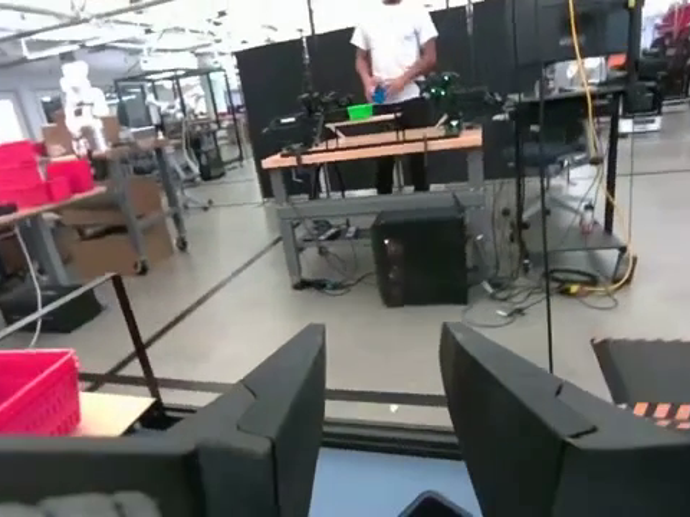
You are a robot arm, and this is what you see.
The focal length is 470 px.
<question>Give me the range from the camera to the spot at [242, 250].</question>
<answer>357.4 cm</answer>
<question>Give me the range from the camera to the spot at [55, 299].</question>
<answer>257.9 cm</answer>
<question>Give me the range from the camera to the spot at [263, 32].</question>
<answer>480.6 cm</answer>
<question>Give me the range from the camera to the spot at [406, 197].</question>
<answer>236.1 cm</answer>
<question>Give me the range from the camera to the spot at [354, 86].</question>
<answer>379.9 cm</answer>
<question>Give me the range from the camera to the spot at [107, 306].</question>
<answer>282.3 cm</answer>
